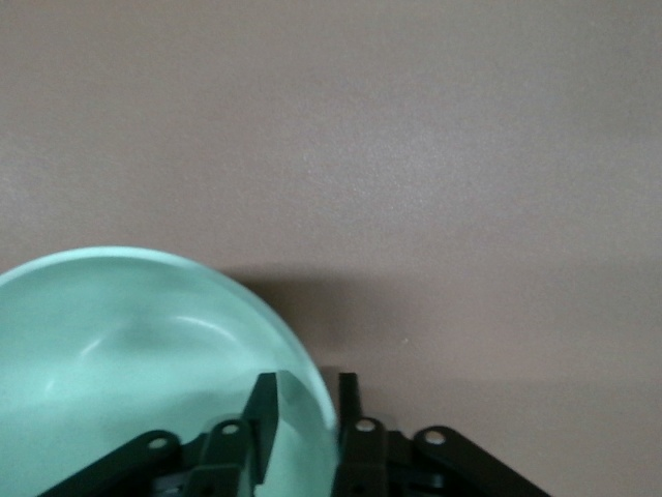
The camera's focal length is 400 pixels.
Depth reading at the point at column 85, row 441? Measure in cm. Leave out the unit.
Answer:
14.8
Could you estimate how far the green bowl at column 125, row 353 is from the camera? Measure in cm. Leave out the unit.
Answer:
15.0
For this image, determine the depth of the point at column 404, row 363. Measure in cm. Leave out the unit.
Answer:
16.3
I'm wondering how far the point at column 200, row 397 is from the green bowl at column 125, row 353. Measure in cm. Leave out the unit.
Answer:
3.2
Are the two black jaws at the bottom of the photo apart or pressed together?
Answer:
The two jaws are apart.
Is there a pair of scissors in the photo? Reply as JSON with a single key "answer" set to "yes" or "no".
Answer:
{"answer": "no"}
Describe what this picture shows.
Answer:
A pale green bowl sits on a plain greyish-brown surface, with a black gripper reaching in at its rim.
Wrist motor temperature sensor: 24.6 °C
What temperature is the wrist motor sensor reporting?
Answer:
The wrist motor sensor reports 24.6 °C.
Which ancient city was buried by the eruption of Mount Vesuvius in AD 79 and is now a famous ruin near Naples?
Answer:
The city was Pompeii.
